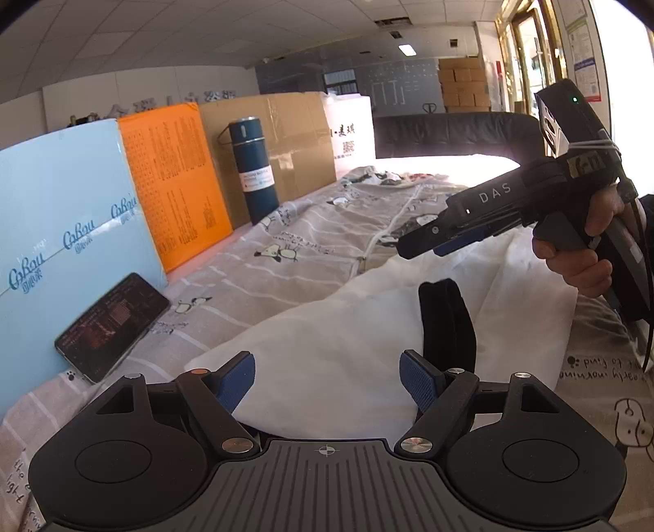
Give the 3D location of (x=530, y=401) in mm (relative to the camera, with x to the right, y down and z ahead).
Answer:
(65, 38, 77)

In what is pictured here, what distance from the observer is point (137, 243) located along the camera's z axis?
369 mm

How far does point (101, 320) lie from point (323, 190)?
588mm

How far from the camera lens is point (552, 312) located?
0.21m

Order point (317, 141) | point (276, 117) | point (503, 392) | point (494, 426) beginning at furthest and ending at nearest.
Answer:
point (317, 141) → point (276, 117) → point (503, 392) → point (494, 426)

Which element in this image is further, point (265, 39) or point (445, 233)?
point (265, 39)

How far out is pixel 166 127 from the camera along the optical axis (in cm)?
43.0

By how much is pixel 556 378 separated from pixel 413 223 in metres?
0.33

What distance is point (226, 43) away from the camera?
3.37m

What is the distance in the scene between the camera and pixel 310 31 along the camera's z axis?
3.65 metres

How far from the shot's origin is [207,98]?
14.208 feet

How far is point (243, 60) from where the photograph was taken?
4456mm

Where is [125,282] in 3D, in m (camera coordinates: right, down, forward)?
(-0.265, 0.001, 0.336)

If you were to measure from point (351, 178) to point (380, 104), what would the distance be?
548.7 centimetres

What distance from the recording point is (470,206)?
6.33 inches

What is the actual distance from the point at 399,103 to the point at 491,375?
20.046 feet

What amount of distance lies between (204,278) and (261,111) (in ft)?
1.41

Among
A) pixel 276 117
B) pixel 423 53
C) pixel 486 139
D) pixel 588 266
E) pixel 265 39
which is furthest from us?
pixel 423 53

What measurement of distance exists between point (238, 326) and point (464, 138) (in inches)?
73.90

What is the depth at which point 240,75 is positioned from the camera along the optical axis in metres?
4.84

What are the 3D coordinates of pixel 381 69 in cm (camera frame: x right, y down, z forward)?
(101.8, -409.9, 480.2)

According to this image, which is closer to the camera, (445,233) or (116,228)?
(445,233)

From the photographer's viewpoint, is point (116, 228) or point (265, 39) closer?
point (116, 228)
